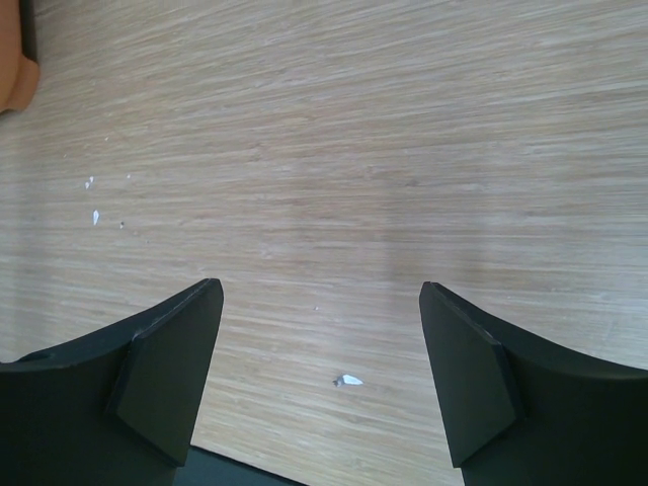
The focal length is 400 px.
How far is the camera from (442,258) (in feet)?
0.907

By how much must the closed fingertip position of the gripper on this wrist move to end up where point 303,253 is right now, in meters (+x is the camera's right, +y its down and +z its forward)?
(-0.016, -0.009, 0.178)

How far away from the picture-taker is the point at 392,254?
0.293m

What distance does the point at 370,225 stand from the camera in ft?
0.989

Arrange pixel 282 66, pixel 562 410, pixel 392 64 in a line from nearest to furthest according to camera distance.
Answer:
pixel 562 410, pixel 392 64, pixel 282 66

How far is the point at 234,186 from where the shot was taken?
361 millimetres

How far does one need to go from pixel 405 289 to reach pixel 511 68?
0.538ft

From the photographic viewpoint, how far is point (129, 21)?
16.85 inches

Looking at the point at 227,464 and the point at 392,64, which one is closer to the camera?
the point at 392,64

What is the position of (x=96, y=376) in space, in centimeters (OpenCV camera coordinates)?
(-4.1, 2.4, 7.0)

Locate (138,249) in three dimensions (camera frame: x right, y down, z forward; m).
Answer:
(-0.199, 0.007, 0.419)

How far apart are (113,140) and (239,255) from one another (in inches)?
8.55

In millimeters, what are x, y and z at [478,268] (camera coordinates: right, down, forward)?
(103, 18, 266)

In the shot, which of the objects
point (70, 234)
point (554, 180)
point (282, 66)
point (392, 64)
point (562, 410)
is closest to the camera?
point (562, 410)

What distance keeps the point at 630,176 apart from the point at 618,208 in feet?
0.062

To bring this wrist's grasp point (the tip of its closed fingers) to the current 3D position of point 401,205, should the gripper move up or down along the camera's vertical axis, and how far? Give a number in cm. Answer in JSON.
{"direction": "up", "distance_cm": 4.5}

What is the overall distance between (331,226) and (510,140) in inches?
5.55

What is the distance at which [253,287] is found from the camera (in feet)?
1.151

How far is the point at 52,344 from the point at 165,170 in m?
0.284

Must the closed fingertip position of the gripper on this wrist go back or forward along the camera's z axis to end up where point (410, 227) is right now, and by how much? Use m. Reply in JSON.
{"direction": "forward", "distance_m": 0.138}

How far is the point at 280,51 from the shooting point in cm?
33.9

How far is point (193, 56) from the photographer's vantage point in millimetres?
384

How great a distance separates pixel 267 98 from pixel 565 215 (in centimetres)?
24.8

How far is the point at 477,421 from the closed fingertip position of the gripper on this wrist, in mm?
72

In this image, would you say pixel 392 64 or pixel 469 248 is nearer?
pixel 469 248

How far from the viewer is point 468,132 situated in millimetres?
269

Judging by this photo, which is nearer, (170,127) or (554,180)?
(554,180)
